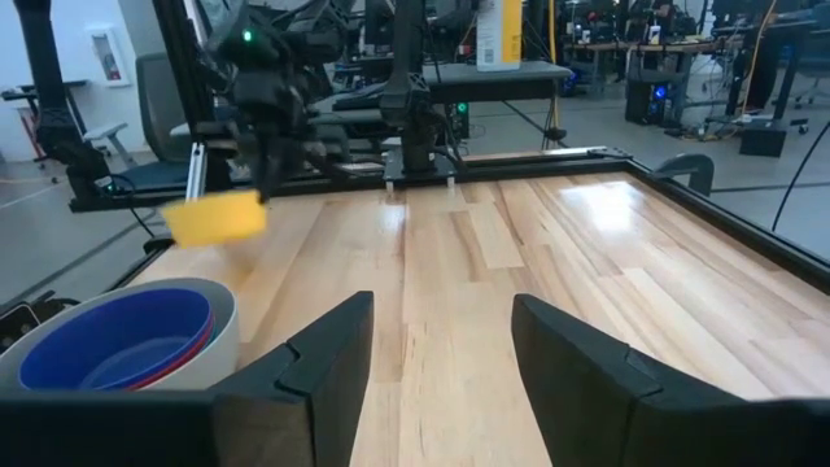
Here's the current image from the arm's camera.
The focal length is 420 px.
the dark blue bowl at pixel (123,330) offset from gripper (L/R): Left: 261 mm
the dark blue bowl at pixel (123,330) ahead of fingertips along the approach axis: 212 mm
